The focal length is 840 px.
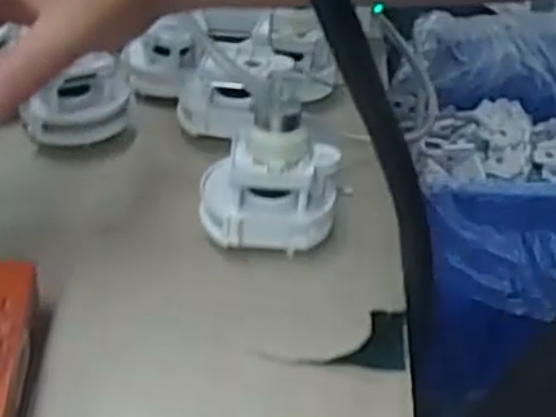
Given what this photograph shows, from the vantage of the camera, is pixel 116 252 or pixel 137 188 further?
pixel 137 188

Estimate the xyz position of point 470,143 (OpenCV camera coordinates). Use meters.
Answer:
(0.258, -0.088, 1.128)

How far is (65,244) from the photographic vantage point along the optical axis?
43.1cm

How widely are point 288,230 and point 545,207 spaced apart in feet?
1.56

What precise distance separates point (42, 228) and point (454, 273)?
49.3cm

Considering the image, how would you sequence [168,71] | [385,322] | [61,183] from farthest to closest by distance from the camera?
[168,71] → [61,183] → [385,322]

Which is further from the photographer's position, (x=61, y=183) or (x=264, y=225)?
(x=61, y=183)

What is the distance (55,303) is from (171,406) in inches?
3.27

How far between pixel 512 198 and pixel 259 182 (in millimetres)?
469

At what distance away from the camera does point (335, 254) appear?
44.4 cm

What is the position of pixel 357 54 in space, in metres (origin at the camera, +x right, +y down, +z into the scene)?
(0.033, -0.064, 0.349)

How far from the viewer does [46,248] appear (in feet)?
1.40

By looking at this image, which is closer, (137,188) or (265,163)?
(265,163)

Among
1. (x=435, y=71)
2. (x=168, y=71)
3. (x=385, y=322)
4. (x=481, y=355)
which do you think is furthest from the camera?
(x=435, y=71)

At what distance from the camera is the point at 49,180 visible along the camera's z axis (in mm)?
478

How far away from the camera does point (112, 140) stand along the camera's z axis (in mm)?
509

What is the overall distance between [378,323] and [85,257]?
0.15 metres

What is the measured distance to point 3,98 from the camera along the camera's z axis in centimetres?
34.8

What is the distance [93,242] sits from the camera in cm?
43.5

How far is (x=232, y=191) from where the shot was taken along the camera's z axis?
16.72 inches

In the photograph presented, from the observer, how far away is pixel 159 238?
0.44 metres

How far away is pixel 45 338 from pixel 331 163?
0.16 meters

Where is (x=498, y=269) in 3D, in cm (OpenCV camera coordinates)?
(21.8, 6.1, 83.7)
